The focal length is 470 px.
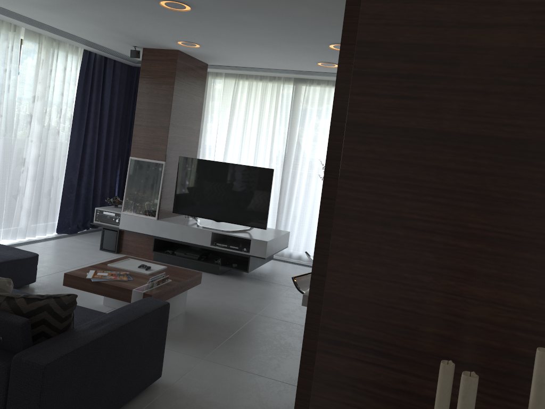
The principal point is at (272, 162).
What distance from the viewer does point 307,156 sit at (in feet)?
21.8

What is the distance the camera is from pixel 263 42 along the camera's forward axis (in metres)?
4.70

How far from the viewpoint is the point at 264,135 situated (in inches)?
271

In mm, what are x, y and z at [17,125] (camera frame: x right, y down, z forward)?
(-3029, -435, 5592)

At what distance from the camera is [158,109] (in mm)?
5681

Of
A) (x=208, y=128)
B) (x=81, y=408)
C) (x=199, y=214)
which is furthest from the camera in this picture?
(x=208, y=128)

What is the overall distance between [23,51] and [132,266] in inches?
125

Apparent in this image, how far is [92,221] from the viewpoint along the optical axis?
7.04 m

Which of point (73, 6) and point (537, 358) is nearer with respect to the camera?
point (537, 358)

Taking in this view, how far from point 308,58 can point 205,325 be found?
2965mm

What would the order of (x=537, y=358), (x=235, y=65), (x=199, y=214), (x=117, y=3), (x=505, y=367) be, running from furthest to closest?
(x=235, y=65) → (x=199, y=214) → (x=117, y=3) → (x=505, y=367) → (x=537, y=358)

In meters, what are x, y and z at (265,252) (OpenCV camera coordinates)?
(-0.07, 0.99, 5.16)

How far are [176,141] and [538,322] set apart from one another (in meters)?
5.45

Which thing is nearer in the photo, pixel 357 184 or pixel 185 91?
pixel 357 184

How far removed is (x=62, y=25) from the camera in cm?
508

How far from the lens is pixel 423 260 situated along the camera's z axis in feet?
2.23

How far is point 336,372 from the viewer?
72 centimetres

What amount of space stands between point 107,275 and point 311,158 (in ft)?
11.5

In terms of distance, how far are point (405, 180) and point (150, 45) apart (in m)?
5.30

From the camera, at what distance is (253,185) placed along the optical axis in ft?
17.8

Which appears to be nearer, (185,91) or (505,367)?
(505,367)

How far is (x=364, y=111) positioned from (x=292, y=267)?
5.69 metres

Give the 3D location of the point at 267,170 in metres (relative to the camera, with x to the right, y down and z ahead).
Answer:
(-0.05, 0.09, 5.38)
